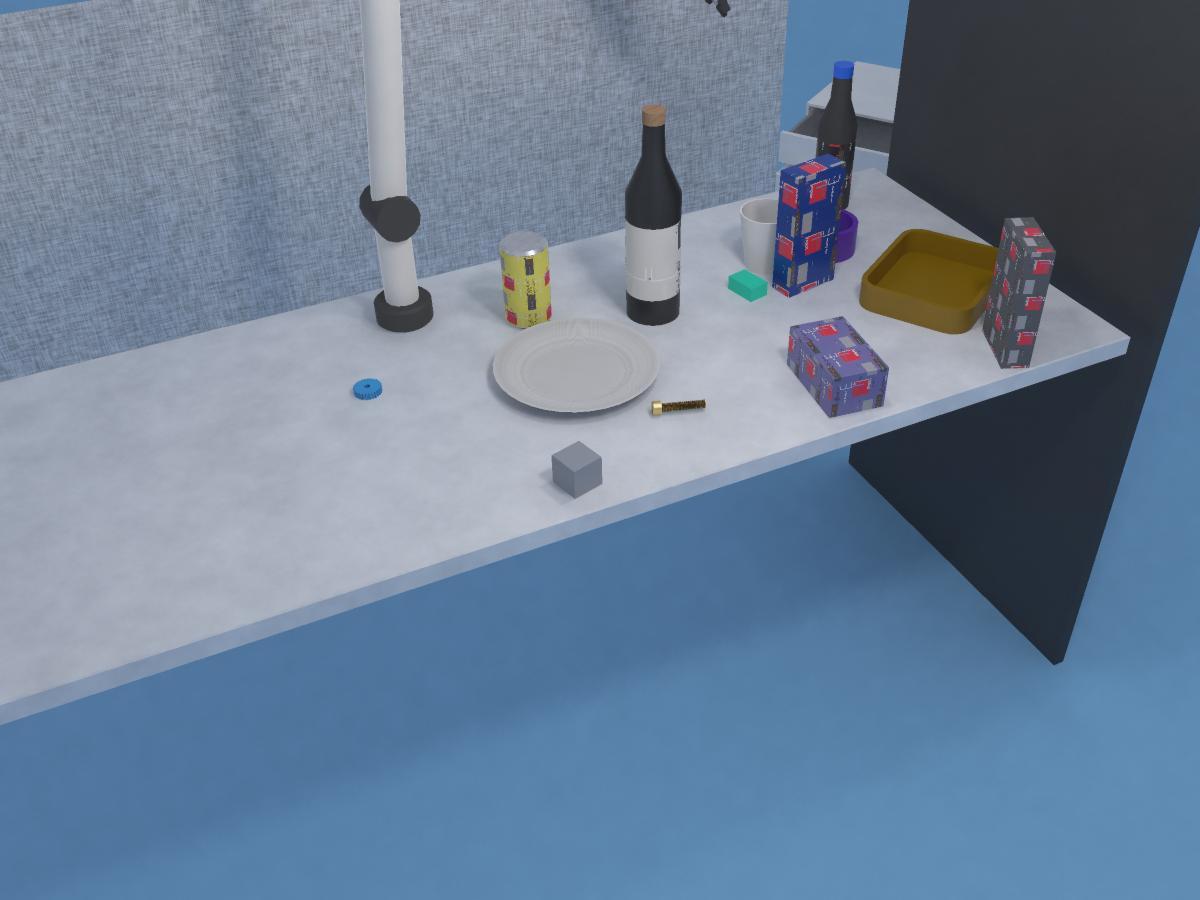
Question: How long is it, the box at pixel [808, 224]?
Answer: Tip to tip, the box at pixel [808, 224] measures about 0.19m.

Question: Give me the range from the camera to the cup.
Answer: Along the camera's viewing axis, the cup is 1.76m out.

